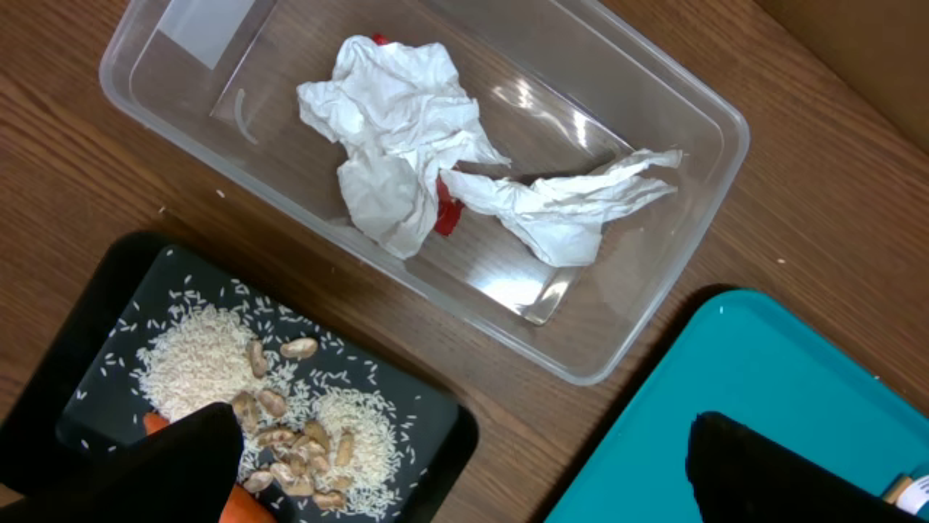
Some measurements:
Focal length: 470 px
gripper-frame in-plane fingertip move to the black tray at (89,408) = 0.27 m left / 0.16 m down
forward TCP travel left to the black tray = 0.18 m
